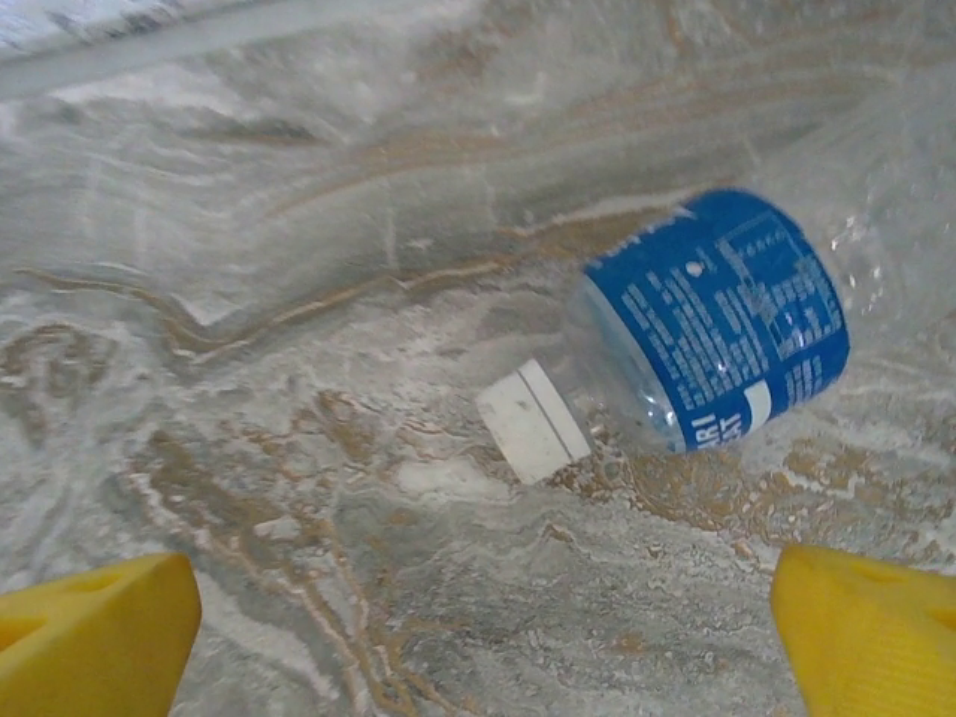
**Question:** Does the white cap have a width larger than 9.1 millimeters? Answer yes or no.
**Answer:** Yes.

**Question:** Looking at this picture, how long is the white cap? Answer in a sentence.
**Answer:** Lengthwise, the white cap comes in at around 29 millimeters.

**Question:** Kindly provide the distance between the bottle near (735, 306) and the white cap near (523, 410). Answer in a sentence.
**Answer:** Going straight from the bottle near (735, 306) to the white cap near (523, 410) covers 57 millimeters.

